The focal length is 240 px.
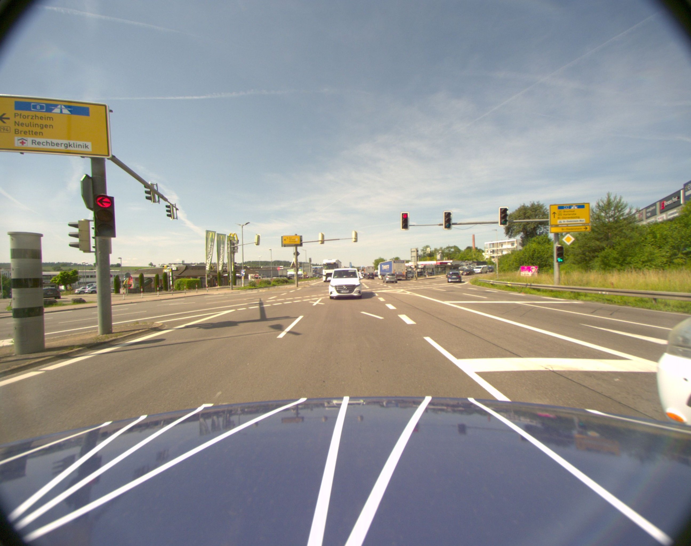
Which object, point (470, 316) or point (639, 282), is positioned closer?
point (470, 316)

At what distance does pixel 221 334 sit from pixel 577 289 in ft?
60.9

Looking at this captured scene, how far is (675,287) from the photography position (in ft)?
41.2

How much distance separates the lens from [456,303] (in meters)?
12.7

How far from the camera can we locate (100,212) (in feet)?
21.0

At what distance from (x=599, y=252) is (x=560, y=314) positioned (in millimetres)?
26748

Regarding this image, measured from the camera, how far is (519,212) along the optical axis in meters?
53.9

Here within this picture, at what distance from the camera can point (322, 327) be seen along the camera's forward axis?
7.55m

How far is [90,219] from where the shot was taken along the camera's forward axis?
648 centimetres

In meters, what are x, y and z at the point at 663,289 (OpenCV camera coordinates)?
(16.39, 0.74, 12.54)

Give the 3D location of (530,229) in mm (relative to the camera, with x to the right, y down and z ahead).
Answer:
(38786, -9779, 51191)

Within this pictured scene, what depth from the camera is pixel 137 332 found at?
745 centimetres

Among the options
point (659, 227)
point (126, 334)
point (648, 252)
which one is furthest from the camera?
point (659, 227)

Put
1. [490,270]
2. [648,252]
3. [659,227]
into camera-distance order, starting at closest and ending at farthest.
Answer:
[648,252] → [659,227] → [490,270]

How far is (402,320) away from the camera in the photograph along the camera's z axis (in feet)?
26.9

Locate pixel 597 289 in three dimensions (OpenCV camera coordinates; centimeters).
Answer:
(1557, 83, 1508)

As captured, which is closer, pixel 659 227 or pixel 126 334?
pixel 126 334

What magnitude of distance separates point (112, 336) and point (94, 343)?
35.9 inches

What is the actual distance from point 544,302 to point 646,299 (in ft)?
11.6

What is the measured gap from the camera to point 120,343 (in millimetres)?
6158

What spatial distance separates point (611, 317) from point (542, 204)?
5821cm

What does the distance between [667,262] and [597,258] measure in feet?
15.2

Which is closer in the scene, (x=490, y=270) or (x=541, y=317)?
(x=541, y=317)
